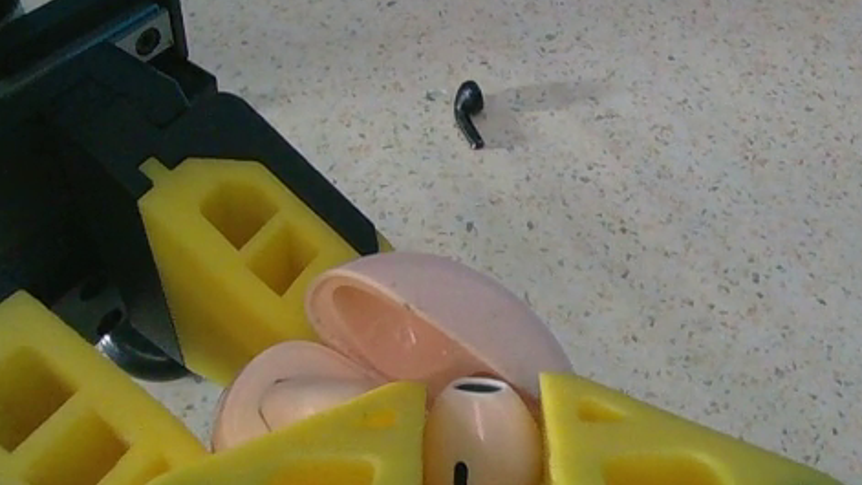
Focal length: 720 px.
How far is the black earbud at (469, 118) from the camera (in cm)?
33.7
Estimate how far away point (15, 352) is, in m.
0.09
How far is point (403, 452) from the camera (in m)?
0.07
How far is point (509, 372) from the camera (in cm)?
9.5
